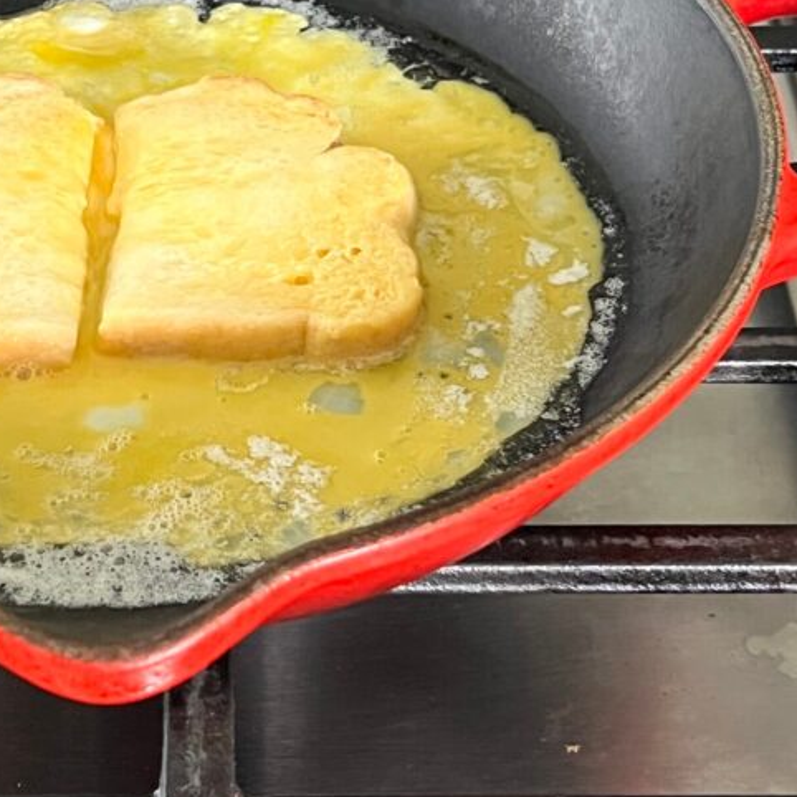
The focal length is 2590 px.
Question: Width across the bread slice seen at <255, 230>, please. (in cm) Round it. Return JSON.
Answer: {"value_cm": 8}

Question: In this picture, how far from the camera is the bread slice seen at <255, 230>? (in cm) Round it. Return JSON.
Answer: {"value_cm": 59}

